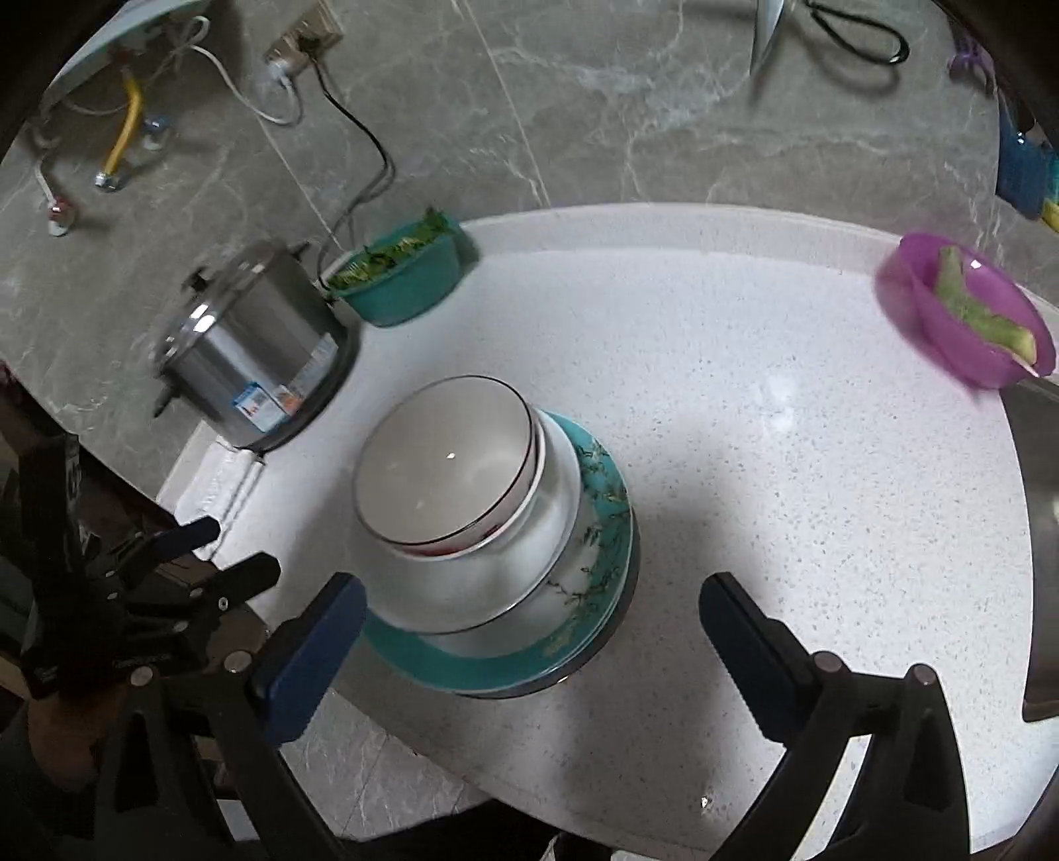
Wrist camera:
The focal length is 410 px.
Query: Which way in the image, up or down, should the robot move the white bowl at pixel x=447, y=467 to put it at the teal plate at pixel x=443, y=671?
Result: down
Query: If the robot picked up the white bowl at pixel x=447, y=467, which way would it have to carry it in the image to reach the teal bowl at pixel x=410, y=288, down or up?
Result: up
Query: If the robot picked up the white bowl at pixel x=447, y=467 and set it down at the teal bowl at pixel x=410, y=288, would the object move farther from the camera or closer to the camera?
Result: farther
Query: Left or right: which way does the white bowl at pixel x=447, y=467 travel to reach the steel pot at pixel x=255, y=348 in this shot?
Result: left
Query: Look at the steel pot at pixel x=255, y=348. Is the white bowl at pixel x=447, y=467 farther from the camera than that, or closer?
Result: closer
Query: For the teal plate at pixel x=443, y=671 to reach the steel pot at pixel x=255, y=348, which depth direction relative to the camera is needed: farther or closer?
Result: farther
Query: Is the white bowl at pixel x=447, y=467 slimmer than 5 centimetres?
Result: no
